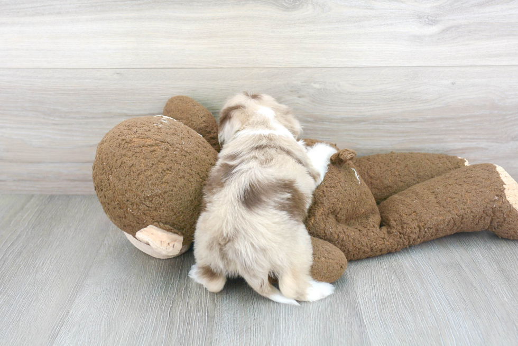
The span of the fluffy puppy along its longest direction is ten inches.
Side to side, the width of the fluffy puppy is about five inches.
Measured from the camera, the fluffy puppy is twenty-two inches away.
